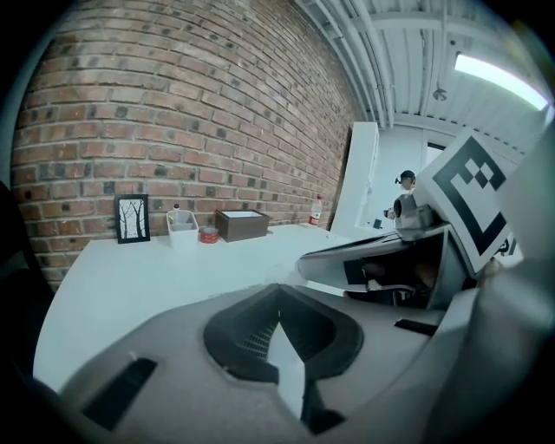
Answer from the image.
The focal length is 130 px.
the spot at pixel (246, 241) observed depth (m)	0.51
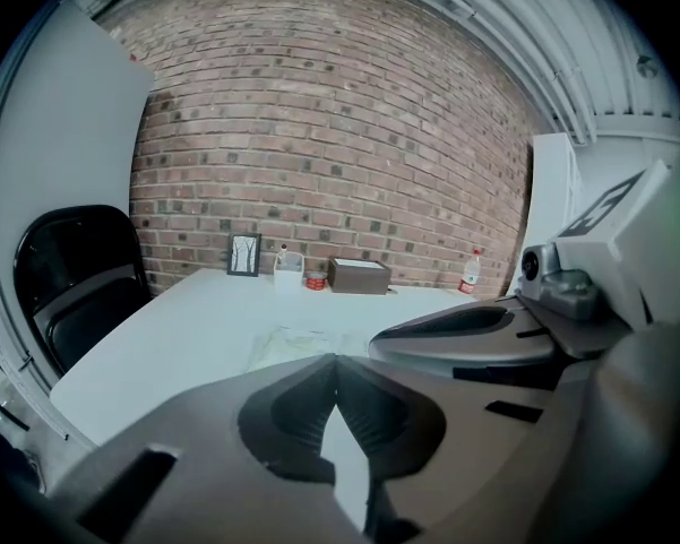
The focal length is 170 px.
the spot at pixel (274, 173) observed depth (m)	0.50
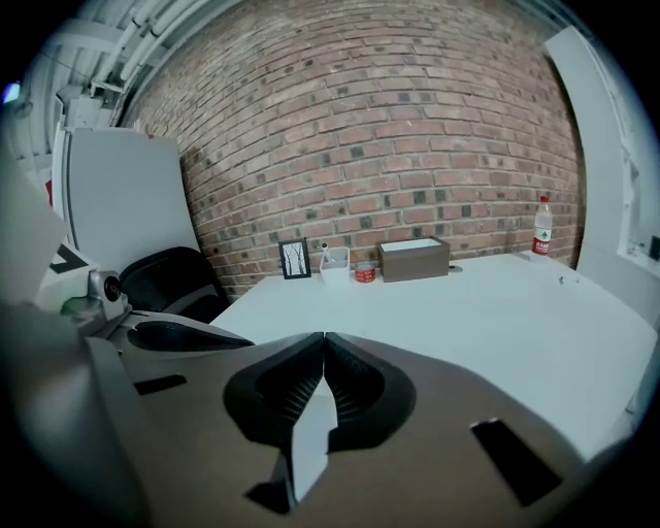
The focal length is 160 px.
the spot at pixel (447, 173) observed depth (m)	0.41
